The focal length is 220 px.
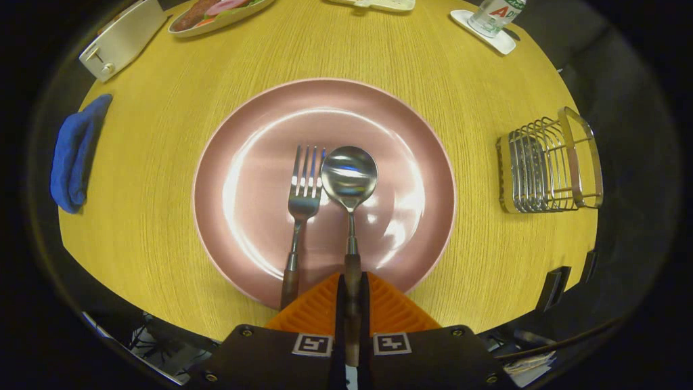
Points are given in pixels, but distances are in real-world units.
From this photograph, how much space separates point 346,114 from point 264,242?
13.1 centimetres

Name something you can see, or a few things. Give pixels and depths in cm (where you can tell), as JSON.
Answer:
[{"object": "pink plate", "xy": [256, 141], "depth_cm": 15.4}, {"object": "blue cloth", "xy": [75, 153]}, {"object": "wire cutlery holder", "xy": [551, 164]}, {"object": "white coaster", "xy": [500, 43]}, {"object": "white toaster", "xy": [121, 39]}, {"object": "metal spoon", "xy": [349, 175], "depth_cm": 15.6}]

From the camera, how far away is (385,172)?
17.0 cm

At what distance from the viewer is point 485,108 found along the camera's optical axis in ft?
0.662

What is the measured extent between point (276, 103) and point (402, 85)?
12.9 centimetres

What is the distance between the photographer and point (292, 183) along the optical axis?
15.7cm

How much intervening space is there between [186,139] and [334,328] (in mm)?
208

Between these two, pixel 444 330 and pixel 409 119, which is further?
pixel 409 119

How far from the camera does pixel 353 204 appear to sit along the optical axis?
0.158 meters

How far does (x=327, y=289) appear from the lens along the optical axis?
4.69 inches

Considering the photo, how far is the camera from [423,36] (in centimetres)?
20.8

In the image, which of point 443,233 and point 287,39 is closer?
point 443,233

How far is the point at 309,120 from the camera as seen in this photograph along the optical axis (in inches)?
6.40

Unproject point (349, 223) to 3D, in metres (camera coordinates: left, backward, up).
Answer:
(-0.002, -0.156, -0.024)

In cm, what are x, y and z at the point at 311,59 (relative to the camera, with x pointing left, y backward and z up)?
(3.9, -18.3, 16.1)

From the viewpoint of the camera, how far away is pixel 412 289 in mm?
149

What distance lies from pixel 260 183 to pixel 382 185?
0.094 m

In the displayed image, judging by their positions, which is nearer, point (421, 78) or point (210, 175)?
point (210, 175)
